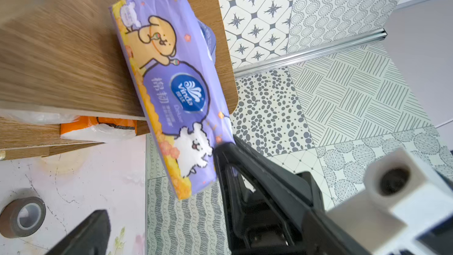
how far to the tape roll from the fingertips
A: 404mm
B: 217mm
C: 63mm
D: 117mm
A
